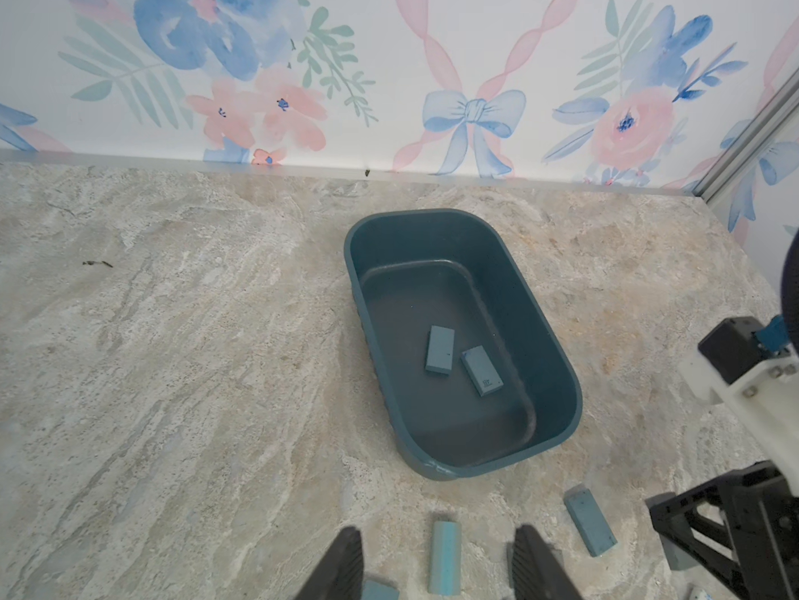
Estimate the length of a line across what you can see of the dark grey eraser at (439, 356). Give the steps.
True size ≈ 4.4 cm
Endpoints: (437, 372), (443, 327)
Size in pixels = √((443 - 437)² + (372 - 327)²) = 45 px
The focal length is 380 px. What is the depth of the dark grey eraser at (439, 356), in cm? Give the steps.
Distance = focal length × true size / size in pixels = 380 × 4.4 / 45 = 37.2 cm
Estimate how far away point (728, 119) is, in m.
0.628
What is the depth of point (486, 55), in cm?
45.9
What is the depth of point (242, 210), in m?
0.417
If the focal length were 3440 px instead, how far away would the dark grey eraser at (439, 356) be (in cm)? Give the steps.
Distance = focal length × true size / size in pixels = 3440 × 4.4 / 45 = 336.4 cm
